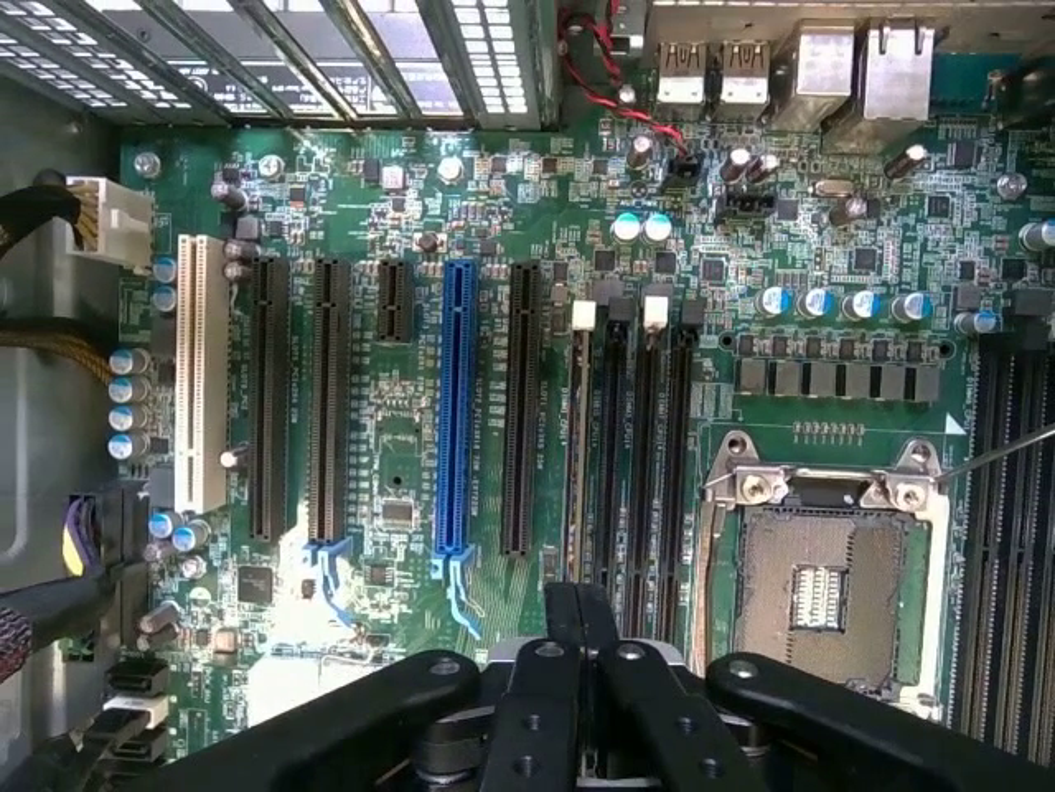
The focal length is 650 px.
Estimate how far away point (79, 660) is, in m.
0.194
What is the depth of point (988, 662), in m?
0.200
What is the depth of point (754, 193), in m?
0.190
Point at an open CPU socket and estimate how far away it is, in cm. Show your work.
Pixel: (826, 570)
Edge pixels: (705, 564), (944, 580)
Apparent size = sqrt((944 - 705)**2 + (580 - 564)**2) = 240 px
Physical size ~ 7.4 cm
Distance = focal length * physical size / apparent size = 650 * 7.4 / 240 = 20.0 cm
